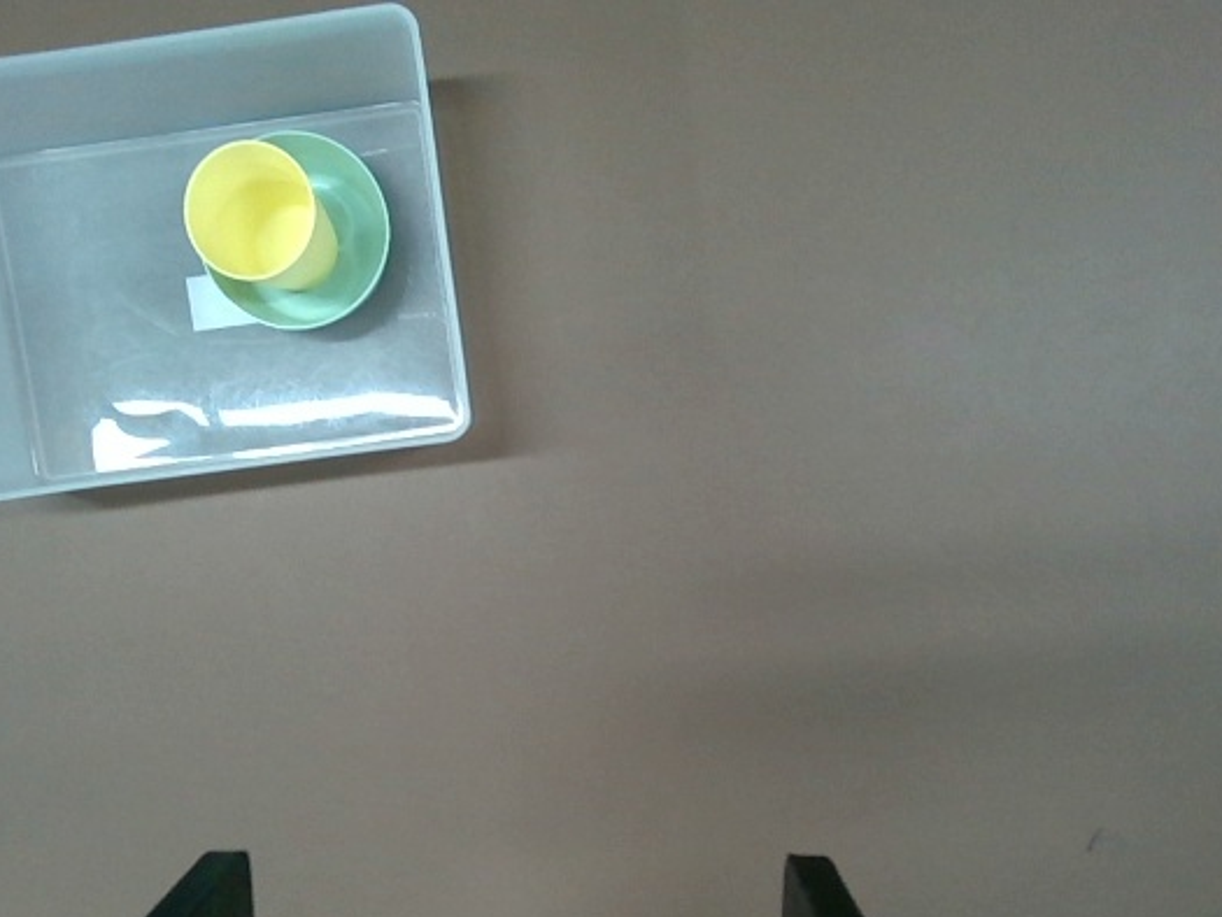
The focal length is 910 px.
Operator: How wide should I open the fingers to get around the cup (inches)? Roughly is fine.
Robot: 3
Operator: What's the distance from my viewpoint to the cup (inches)? Roughly is fine.
Robot: 21
